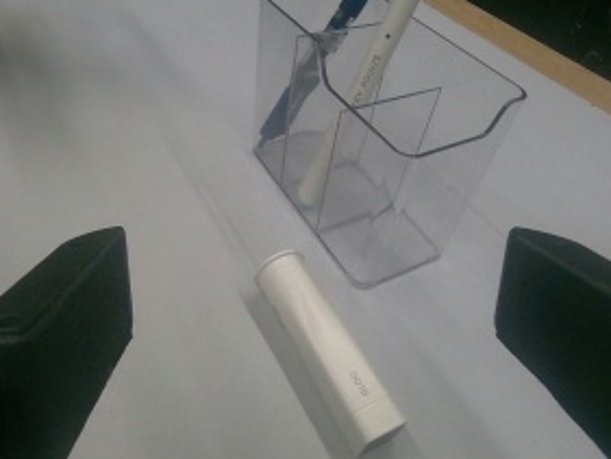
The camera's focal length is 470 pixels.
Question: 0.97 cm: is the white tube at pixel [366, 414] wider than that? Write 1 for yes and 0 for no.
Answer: 1

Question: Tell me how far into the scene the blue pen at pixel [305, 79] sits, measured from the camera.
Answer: 22.3 cm

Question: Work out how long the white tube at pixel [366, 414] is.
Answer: 8.6 cm

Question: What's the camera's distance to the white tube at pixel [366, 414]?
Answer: 17.6 cm

